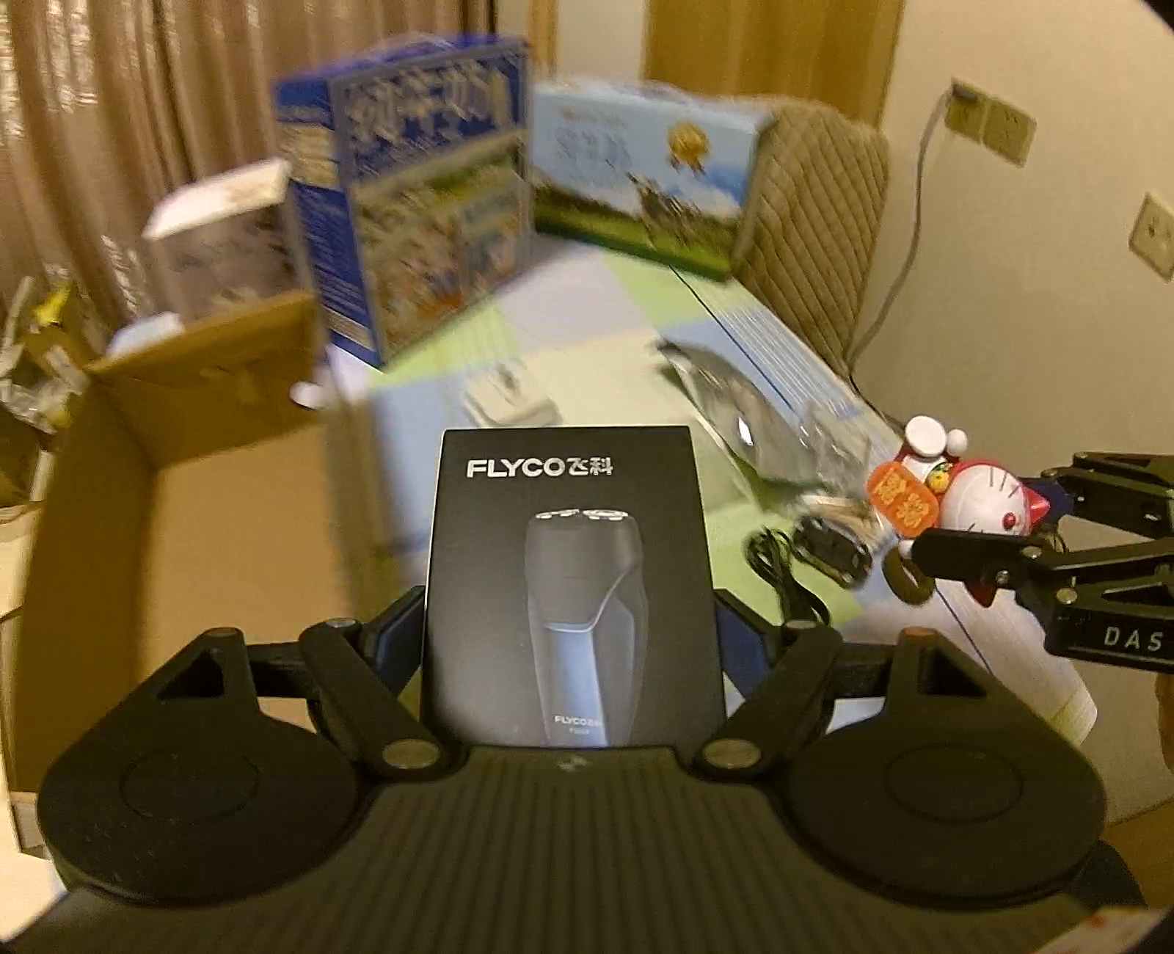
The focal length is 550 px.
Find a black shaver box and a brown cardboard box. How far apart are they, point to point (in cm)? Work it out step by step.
Black shaver box: pixel (569, 568), depth ≈ 14.2 cm
Brown cardboard box: pixel (185, 514), depth ≈ 37.4 cm
Gap in the image plane ≈ 32.4 cm
Depth gap = 37.4 - 14.2 = 23.2 cm
Distance = √(gap in the image plane² + depth gap²) = √(32.4² + 23.2²) = 39.8 cm
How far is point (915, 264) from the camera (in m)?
0.818
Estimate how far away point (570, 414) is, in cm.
46.8
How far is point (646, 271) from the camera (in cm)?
63.4
